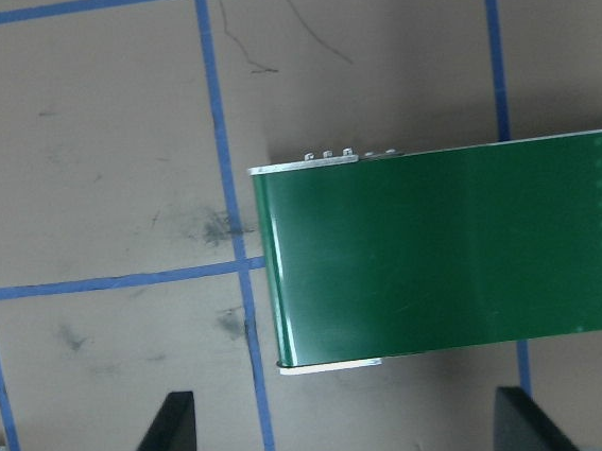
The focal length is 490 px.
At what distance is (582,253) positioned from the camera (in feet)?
1.209

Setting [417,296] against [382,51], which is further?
[382,51]

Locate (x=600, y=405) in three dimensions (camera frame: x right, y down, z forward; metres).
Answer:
(0.277, 0.167, 0.452)

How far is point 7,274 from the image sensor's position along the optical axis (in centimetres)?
45.0

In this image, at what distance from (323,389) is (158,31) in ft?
1.154

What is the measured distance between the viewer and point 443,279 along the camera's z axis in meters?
0.373

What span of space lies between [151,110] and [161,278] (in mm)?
149

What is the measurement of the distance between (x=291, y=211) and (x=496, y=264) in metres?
0.160

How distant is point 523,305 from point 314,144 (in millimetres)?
213

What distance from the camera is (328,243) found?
371 mm

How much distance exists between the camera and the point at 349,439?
0.461 meters

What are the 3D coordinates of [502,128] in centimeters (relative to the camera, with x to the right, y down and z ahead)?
(17.5, -8.4, 42.4)

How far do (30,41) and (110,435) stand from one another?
365 mm

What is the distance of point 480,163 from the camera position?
36.2 centimetres

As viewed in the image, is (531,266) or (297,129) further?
(297,129)

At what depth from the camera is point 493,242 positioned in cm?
36.9

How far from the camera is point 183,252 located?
44.3cm

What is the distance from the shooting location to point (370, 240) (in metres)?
0.370

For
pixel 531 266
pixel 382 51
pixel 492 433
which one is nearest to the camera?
pixel 531 266

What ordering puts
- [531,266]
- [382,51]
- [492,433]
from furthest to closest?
[492,433]
[382,51]
[531,266]

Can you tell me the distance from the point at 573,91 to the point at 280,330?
32.1cm

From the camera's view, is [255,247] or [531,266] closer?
[531,266]

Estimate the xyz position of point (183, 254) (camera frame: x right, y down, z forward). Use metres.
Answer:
(-0.106, 0.026, 0.443)
